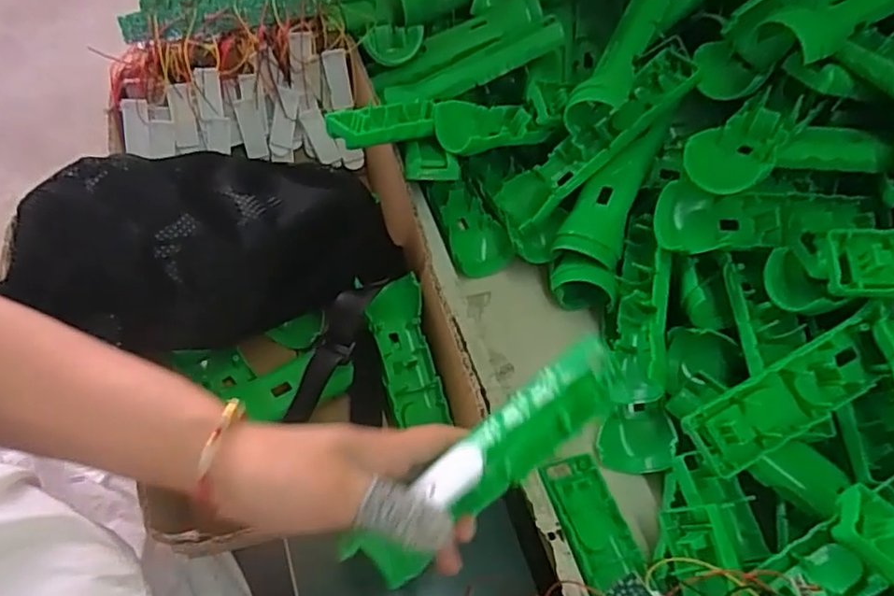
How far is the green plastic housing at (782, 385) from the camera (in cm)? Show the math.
Edges: (690, 437), (869, 326)
True size ≈ 12.8 cm
Size in the image = √((869 - 690)² + (437 - 326)²) = 211 px
Focal length ≈ 630 px
Depth = focal length · true size / size in the image = 630 · 12.8 / 211 = 38.2 cm
